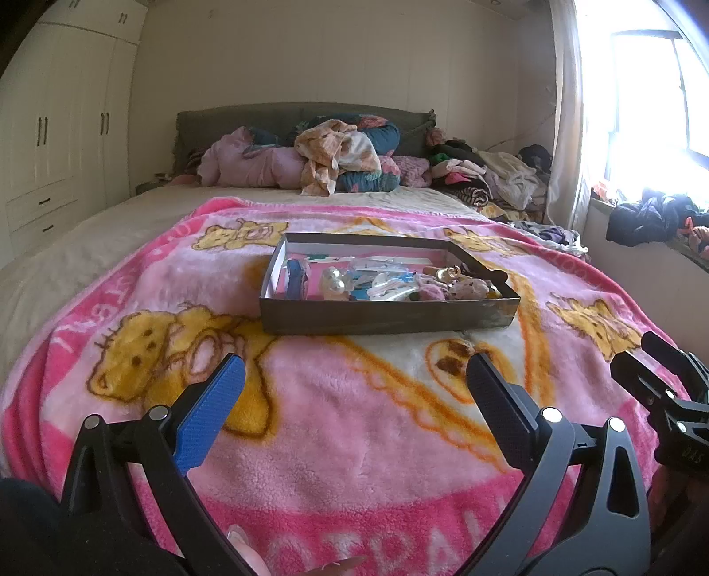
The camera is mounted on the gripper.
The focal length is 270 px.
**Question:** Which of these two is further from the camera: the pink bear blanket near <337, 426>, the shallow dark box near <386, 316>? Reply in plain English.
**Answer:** In this photo, of the pink bear blanket near <337, 426> and the shallow dark box near <386, 316>, the more distant one is the shallow dark box.

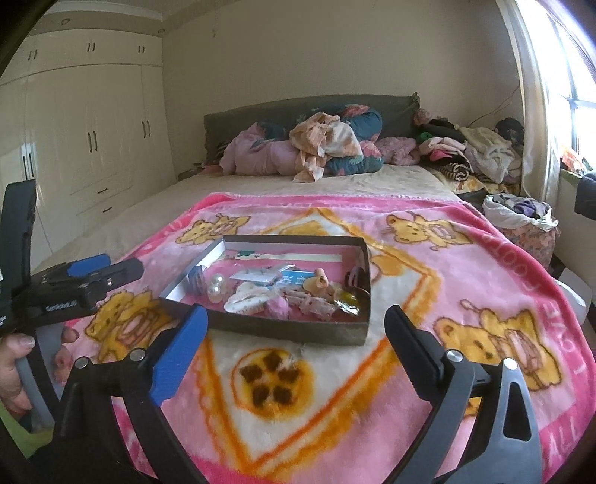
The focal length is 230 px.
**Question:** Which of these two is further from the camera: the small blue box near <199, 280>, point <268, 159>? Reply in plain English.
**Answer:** In this photo, of the small blue box near <199, 280> and point <268, 159>, the more distant one is point <268, 159>.

